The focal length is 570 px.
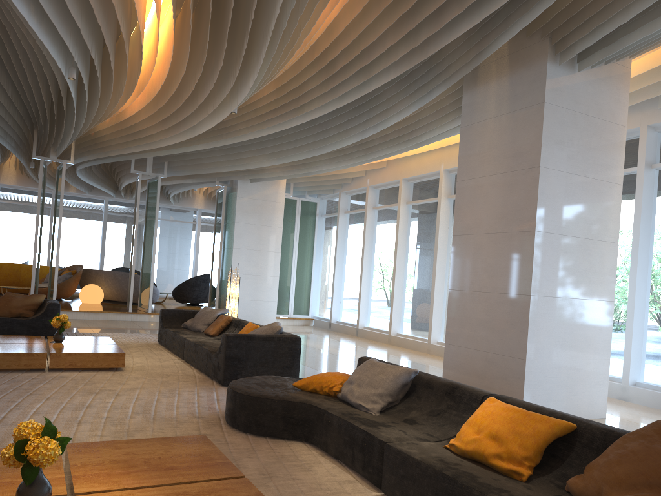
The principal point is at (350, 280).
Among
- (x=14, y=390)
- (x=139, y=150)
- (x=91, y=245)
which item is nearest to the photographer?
(x=14, y=390)

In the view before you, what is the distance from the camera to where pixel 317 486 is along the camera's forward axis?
11.3ft

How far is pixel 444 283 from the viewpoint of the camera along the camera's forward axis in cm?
1093

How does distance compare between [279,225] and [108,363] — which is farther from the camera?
[279,225]

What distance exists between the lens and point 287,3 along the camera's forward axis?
5.26 meters

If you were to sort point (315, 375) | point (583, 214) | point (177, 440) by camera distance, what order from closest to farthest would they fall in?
point (177, 440) < point (315, 375) < point (583, 214)

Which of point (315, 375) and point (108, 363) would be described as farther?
point (108, 363)

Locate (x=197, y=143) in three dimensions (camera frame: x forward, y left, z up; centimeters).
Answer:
(1062, 284, 255)

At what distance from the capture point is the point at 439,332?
35.8 feet

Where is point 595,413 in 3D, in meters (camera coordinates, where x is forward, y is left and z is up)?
(6.04, -2.59, -1.40)

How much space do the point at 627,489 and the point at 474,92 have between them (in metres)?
5.01

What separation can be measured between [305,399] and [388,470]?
4.08ft

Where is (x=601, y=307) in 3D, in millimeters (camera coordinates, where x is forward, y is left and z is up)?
(6039, -2654, -274)

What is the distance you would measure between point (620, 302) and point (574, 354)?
227 centimetres

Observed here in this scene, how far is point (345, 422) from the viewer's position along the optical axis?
3872 mm

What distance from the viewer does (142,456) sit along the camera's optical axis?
3093mm

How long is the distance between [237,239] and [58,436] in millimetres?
11719

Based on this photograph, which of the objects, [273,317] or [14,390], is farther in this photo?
[273,317]

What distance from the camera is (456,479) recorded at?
111 inches

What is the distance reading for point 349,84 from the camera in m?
6.97

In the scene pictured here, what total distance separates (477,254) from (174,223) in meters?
16.5

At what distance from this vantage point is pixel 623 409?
671 cm

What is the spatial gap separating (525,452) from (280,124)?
23.0 feet
